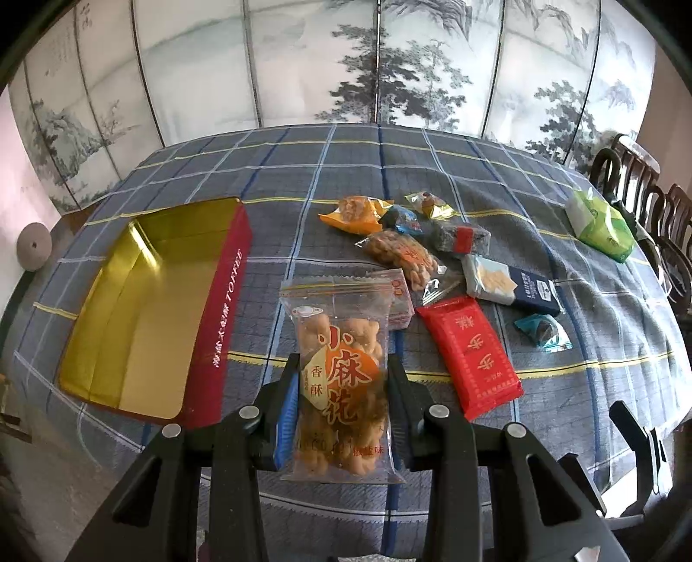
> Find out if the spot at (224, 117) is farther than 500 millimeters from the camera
Yes
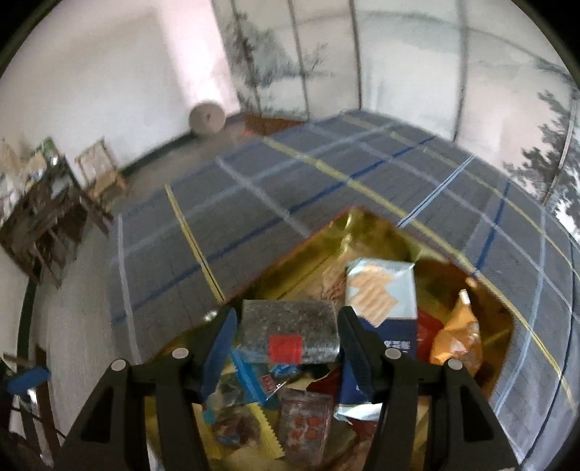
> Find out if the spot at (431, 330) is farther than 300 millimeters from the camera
No
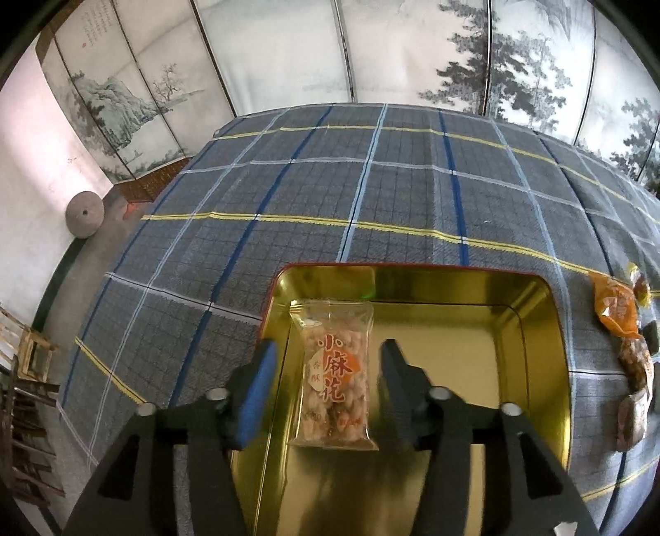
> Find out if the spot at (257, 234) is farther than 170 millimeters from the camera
Yes
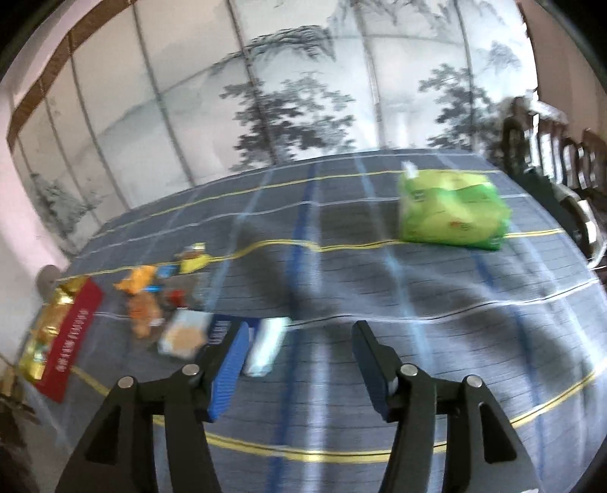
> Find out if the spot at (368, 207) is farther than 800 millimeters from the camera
No
